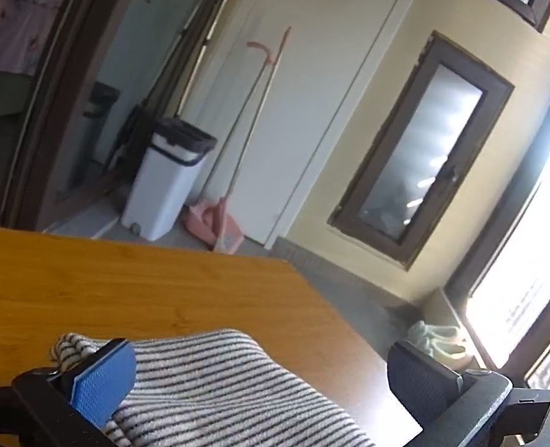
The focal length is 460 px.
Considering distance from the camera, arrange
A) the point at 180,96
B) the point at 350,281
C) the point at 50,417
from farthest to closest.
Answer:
the point at 350,281 → the point at 180,96 → the point at 50,417

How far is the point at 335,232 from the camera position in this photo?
2.05 metres

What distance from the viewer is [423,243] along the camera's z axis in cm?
203.5

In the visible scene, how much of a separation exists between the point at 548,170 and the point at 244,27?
142.1cm

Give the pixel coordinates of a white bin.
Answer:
(169,180)

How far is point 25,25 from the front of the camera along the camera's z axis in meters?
1.44

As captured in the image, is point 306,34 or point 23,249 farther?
point 306,34

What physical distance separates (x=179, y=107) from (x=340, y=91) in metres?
0.65

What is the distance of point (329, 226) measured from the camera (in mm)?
2046

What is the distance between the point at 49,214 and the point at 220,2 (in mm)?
1084

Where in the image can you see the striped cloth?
(222, 395)

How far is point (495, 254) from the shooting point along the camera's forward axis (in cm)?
190.4

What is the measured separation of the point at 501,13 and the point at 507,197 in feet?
2.71

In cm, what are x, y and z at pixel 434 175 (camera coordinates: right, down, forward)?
(70.3, -21.3, 195.8)

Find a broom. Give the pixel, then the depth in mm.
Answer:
(216,223), 1800 mm

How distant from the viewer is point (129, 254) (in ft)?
1.28

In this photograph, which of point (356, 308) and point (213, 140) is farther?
point (356, 308)

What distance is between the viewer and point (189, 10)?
66.69 inches

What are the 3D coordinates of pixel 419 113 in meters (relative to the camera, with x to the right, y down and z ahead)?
(0.616, -0.469, 1.873)

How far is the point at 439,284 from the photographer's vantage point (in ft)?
6.84
